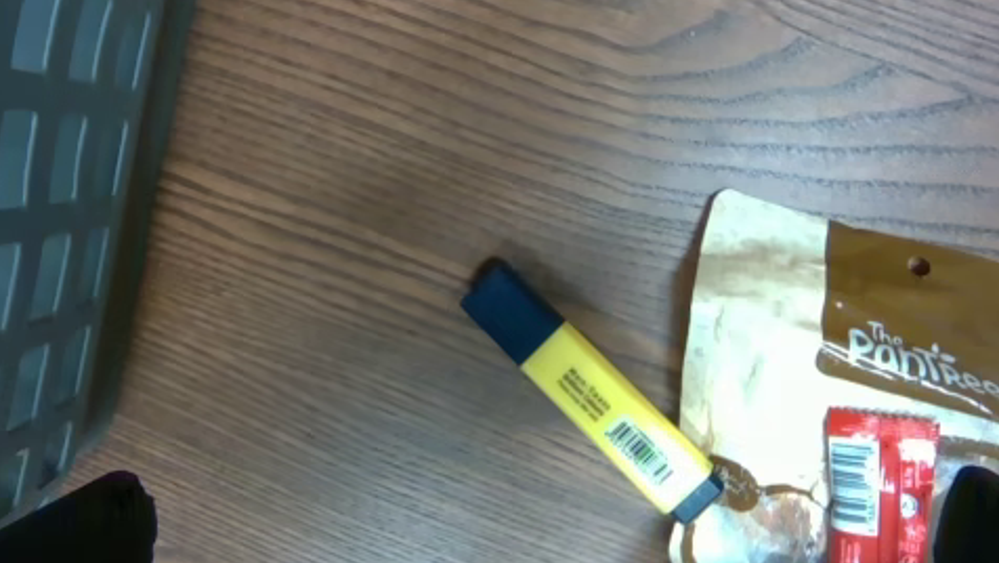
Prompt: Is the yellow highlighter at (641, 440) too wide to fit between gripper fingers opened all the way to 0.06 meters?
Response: no

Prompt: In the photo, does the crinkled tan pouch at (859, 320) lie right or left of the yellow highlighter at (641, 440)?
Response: right

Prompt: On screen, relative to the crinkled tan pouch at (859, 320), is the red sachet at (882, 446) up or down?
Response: down

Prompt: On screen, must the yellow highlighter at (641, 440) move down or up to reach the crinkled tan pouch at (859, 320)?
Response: up

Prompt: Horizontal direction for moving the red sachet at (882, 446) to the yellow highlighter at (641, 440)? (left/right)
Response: left

